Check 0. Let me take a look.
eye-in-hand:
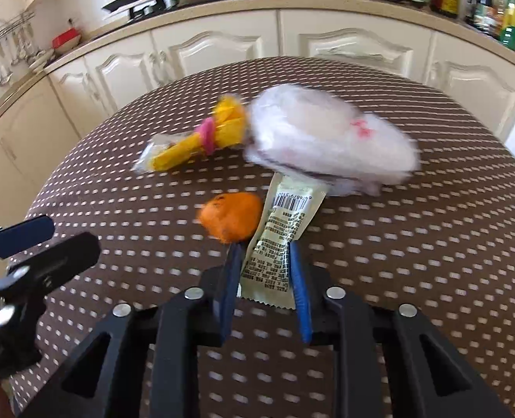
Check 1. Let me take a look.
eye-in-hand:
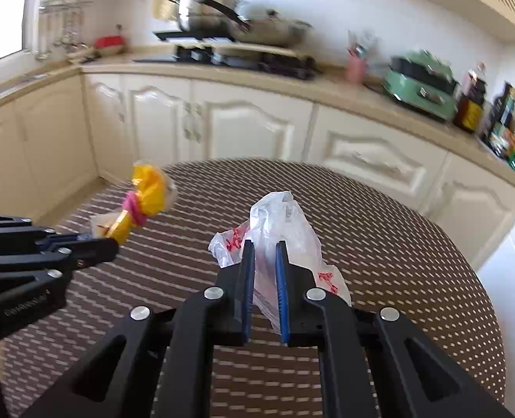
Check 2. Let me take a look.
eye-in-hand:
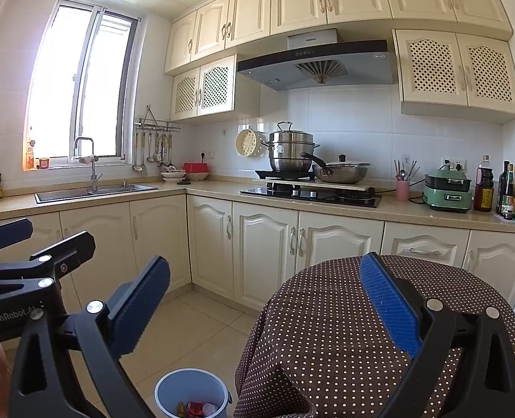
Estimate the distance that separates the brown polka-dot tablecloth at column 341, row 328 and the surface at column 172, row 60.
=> approx 2220 millimetres
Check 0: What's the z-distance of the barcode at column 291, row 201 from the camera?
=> 137 millimetres from the camera.
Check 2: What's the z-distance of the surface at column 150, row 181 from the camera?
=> 1896 millimetres.
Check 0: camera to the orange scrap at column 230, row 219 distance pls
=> I'd estimate 134 millimetres.
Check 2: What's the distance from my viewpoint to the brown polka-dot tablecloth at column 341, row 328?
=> The depth is 365 millimetres.
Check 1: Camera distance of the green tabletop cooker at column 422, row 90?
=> Close to 510 millimetres.
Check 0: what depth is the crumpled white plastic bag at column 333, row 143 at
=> Looks like 122 millimetres.
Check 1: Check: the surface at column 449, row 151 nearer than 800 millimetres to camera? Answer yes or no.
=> Yes
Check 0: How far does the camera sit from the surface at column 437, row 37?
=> Somewhere near 343 millimetres.
